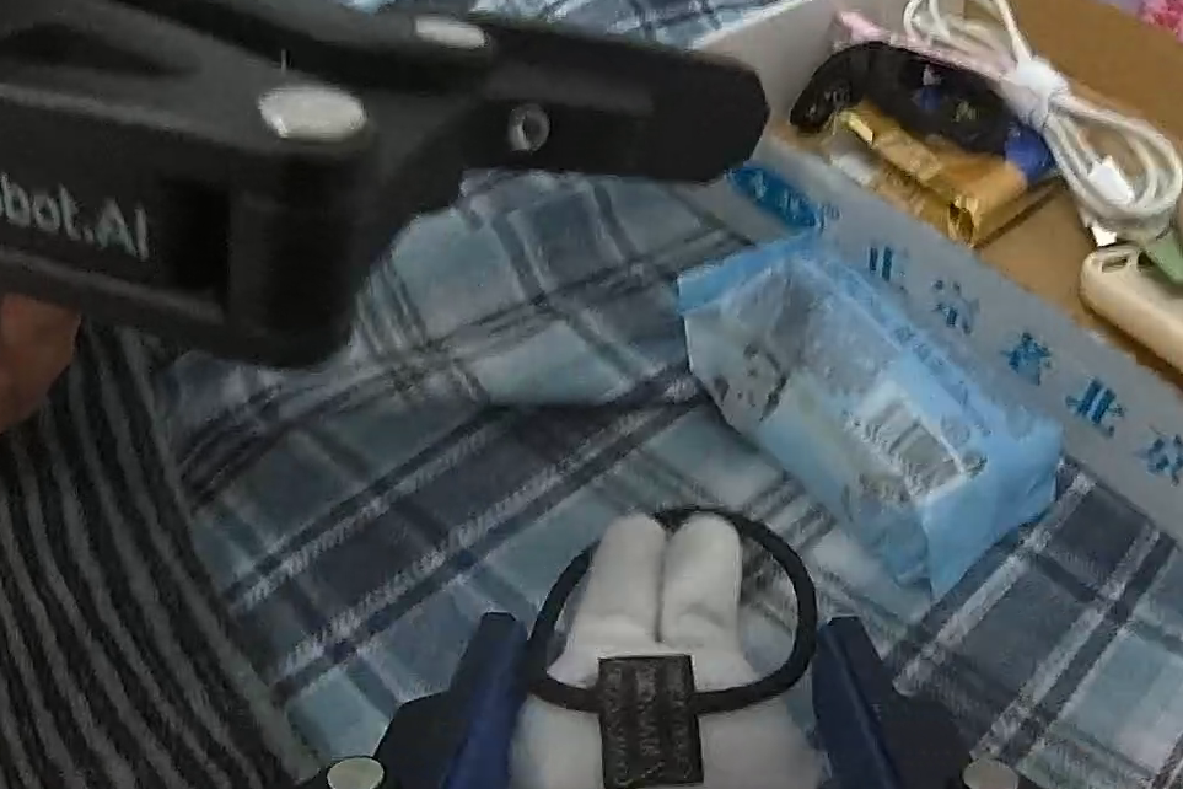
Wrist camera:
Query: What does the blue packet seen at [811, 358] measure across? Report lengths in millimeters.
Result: That'd be about 37 mm.
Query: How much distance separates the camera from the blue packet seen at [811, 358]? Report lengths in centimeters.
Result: Close to 14.1 cm.
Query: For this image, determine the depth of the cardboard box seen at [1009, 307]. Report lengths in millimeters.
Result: 138 mm.
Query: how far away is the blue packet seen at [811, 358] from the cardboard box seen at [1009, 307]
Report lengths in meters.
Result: Roughly 0.042 m in a straight line.
